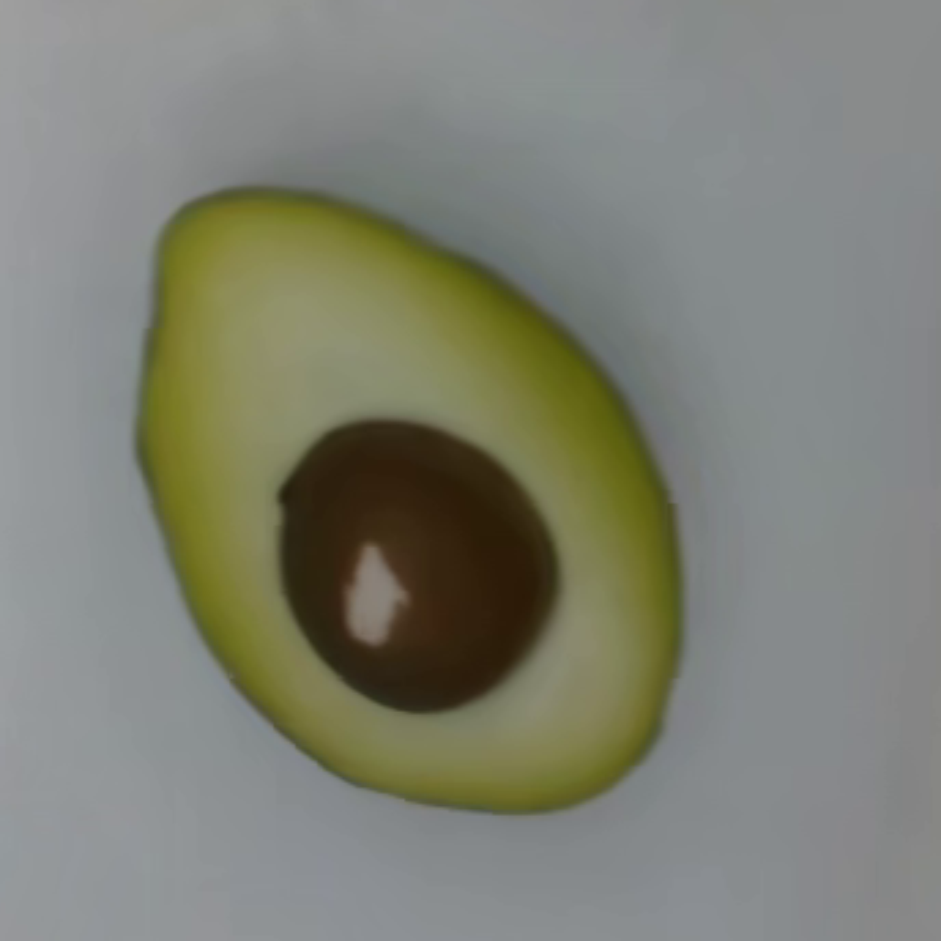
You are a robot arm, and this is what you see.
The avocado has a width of 0.068 m.
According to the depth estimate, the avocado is 0.200 m from the camera.
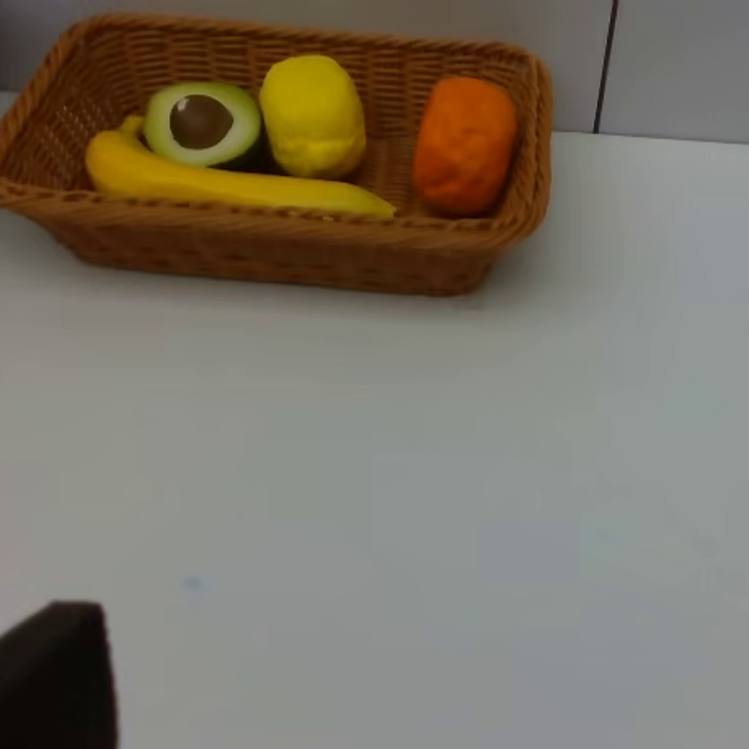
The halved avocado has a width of 0.069 m.
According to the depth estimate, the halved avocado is 0.558 m from the camera.
